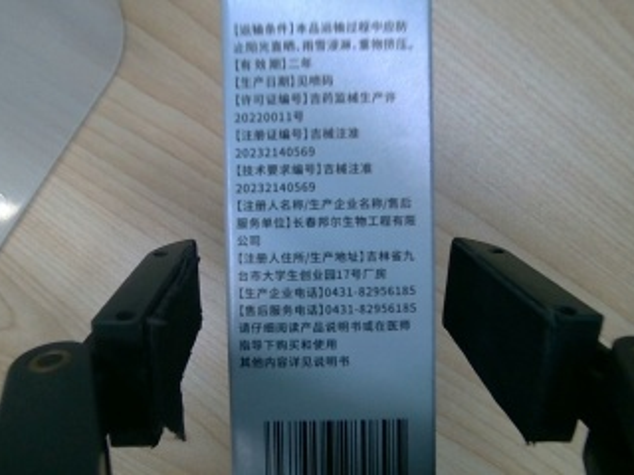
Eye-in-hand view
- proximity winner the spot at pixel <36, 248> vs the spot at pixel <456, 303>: the spot at pixel <456, 303>
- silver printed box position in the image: <327, 226>
